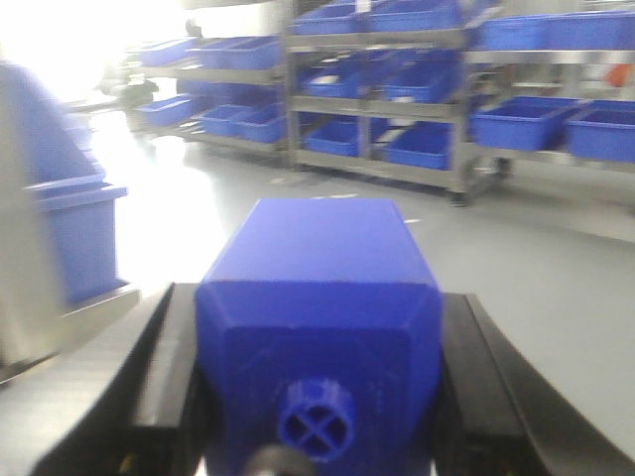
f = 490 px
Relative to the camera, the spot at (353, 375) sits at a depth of 8.3 cm.
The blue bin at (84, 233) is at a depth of 66.9 cm.
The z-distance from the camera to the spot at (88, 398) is 7.3 cm.
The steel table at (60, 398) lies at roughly 7.4 cm from the camera.
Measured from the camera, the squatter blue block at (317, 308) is 8.5 cm away.
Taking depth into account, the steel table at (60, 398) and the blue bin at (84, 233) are 65.1 cm apart.
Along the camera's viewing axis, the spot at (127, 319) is 9.9 cm out.
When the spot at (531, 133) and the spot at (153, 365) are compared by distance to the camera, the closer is the spot at (153, 365).
